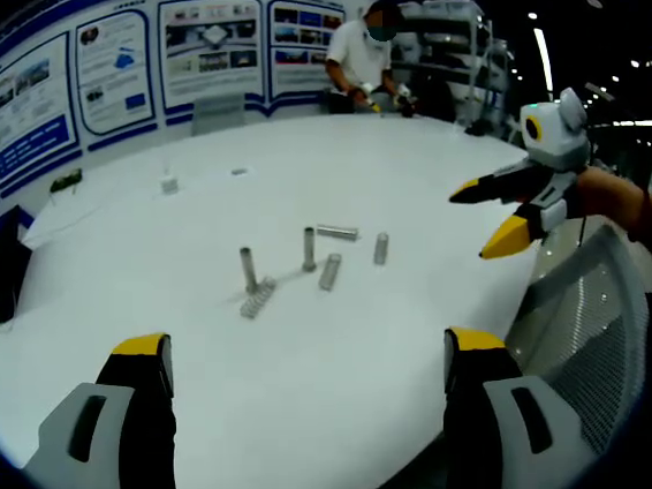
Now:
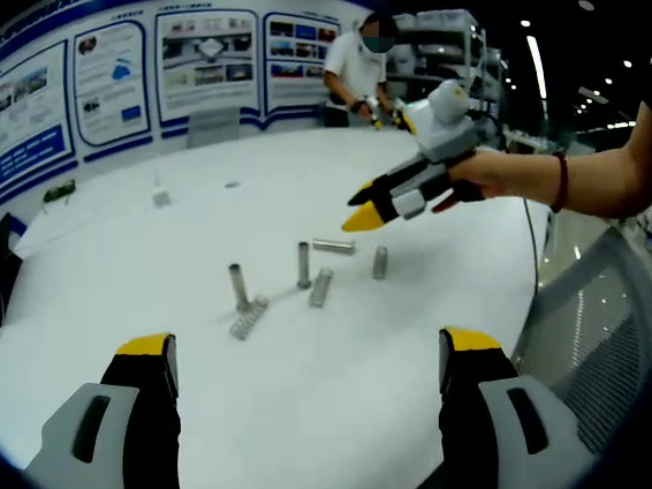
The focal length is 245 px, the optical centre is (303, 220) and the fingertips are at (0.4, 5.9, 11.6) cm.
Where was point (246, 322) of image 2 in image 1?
[255, 303]
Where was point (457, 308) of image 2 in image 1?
[456, 294]
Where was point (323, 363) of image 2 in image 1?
[328, 342]
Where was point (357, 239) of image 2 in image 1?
[360, 226]
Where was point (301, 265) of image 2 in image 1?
[306, 249]
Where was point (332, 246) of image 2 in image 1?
[336, 232]
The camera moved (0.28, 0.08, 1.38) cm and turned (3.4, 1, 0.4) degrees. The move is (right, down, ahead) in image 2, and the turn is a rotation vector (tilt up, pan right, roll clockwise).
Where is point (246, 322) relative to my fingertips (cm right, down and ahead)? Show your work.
Same point in image 1: (255, 303)
Lens distortion: small
Without the rotation = (255, 303) rotated by (-3.4, -1, -0.4) degrees = (250, 320)
Parallax in x = 250 − 246 = 4 px, too small to triangulate
Depth by eye ≈ 22.5 cm
Right of the camera ≈ -5.7 cm
Down from the camera ≈ 10.3 cm
Offset = (right, down, depth) − fingertips = (-5.7, 10.3, 22.5) − (0.4, 5.9, 11.6) = (-6.1, 4.4, 10.9) cm
If I closed now, would that point be between the fingertips? no
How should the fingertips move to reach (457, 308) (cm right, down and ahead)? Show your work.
Same point in image 1: (456, 294)
Lens distortion: too large to triangulate
Depth by eye ≈ 22.7 cm
Right of the camera ≈ 17.8 cm
Down from the camera ≈ 10.1 cm
Offset = (right, down, depth) − fingertips = (17.8, 10.1, 22.7) − (0.4, 5.9, 11.6) = (17.4, 4.2, 11.1) cm
If I closed now, would that point be between the fingertips? no
